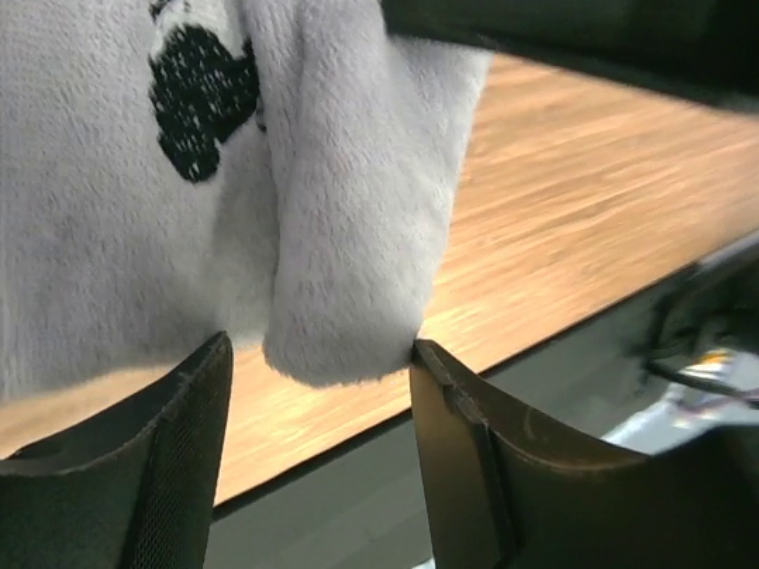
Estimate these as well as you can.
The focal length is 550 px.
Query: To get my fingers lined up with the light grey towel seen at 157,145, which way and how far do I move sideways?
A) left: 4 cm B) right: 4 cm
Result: A
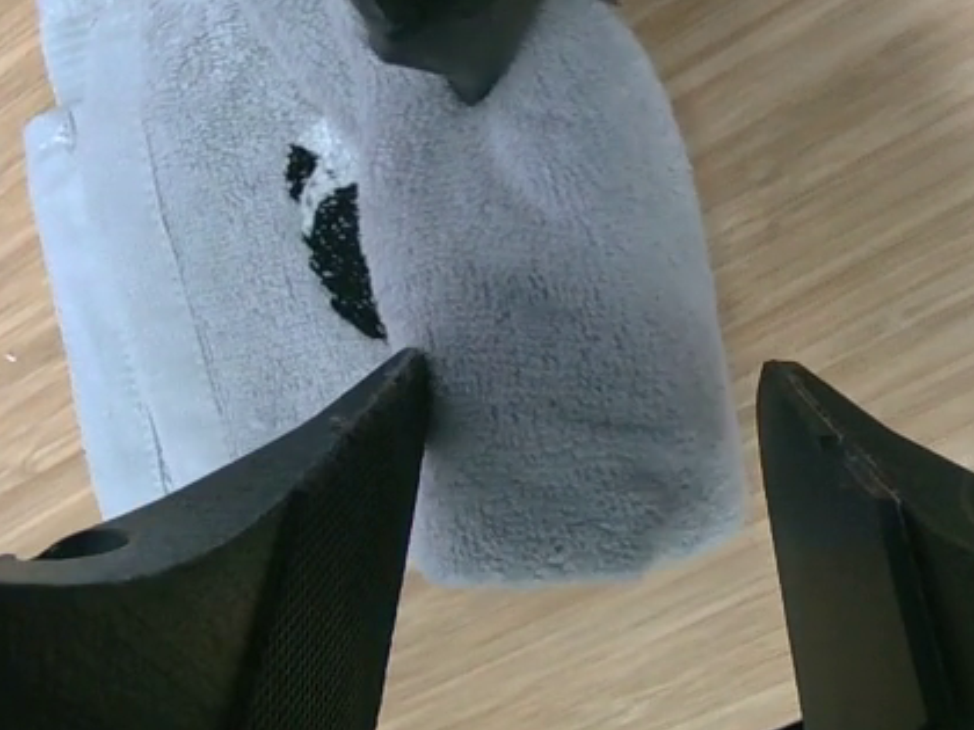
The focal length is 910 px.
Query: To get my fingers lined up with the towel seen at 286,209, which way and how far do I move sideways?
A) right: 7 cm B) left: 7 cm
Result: B
